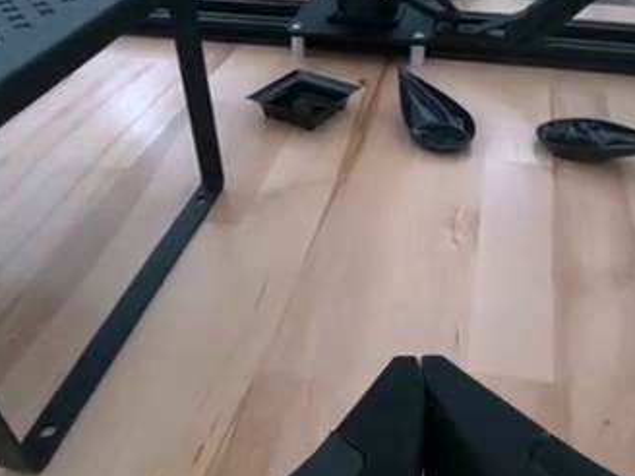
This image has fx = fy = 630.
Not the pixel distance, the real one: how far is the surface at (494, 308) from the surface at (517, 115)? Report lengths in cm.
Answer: approx 21.9 centimeters
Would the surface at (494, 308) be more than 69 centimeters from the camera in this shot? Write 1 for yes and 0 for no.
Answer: 0
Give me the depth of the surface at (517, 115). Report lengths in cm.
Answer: 47.5 centimeters or so.
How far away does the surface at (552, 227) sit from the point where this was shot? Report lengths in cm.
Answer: Roughly 36.2 centimeters.
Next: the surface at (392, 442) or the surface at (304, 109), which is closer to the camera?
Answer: That's the surface at (392, 442).
